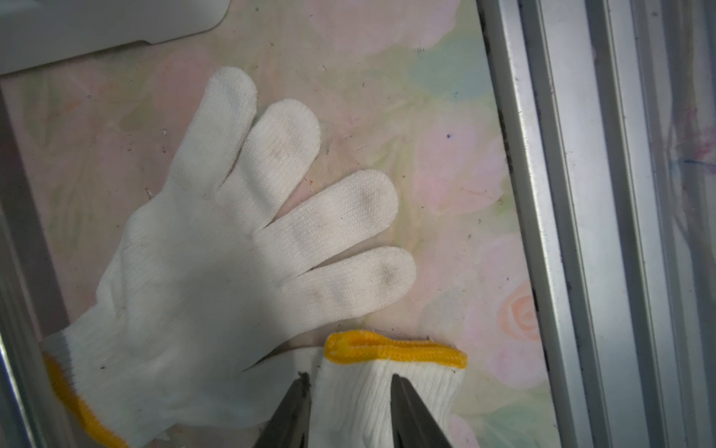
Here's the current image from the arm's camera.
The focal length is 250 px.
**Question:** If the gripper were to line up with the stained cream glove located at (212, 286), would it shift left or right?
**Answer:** left

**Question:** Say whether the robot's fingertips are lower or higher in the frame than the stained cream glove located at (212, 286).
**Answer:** lower

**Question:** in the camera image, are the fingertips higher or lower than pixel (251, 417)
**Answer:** higher

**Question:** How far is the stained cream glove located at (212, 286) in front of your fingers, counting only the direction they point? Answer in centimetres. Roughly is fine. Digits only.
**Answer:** 4

